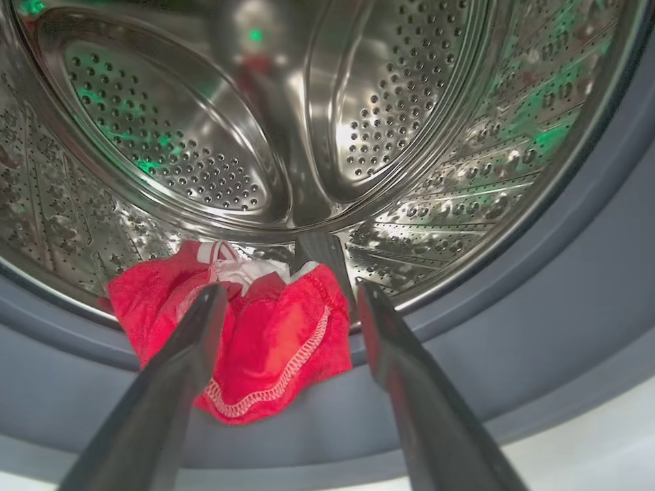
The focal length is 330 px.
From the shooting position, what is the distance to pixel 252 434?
0.484ft

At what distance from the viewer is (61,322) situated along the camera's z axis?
0.542ft

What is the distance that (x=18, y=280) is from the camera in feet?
0.538

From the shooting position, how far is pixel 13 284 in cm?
16.1

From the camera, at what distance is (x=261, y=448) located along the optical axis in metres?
0.144

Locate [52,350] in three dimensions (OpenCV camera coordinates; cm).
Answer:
(-14.1, 5.4, 15.2)

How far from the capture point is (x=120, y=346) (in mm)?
170

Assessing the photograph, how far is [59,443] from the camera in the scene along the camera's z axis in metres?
0.123

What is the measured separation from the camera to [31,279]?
16.8cm

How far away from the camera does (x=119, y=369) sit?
16.4cm
